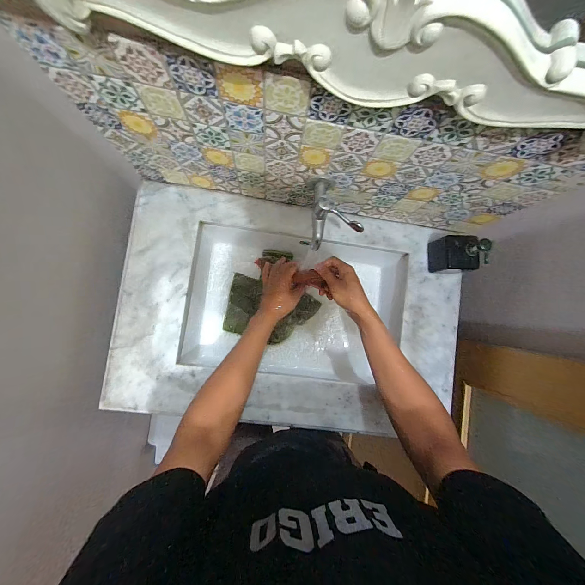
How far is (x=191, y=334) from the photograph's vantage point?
60.3 centimetres

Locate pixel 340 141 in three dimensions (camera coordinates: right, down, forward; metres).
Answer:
(0.062, -0.195, 0.345)

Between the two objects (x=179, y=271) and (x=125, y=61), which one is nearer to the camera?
(x=125, y=61)

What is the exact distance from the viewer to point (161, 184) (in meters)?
0.545

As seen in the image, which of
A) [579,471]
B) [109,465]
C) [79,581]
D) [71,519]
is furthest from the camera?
[109,465]

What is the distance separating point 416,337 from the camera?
574 millimetres

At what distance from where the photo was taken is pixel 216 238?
0.659 metres

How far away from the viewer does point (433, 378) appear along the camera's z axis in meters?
0.565

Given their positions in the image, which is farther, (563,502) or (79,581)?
(563,502)

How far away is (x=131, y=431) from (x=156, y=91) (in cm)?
70.3

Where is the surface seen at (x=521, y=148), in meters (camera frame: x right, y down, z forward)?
(0.269, -0.169, 0.314)

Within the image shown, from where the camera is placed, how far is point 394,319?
1.979 feet

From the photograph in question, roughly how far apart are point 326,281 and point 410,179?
223mm

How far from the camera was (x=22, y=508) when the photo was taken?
17.28 inches

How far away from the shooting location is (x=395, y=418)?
425 millimetres

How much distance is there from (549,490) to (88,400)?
90.0cm

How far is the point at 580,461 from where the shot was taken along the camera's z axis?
0.435 meters

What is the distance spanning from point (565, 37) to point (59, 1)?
15.07 inches

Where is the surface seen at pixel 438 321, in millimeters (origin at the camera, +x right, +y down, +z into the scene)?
(317, 63, 582)

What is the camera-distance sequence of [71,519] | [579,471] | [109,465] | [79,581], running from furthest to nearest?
[109,465], [71,519], [579,471], [79,581]

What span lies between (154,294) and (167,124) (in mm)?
302

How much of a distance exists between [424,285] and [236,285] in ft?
1.438

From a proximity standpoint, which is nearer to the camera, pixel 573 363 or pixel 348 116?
pixel 348 116
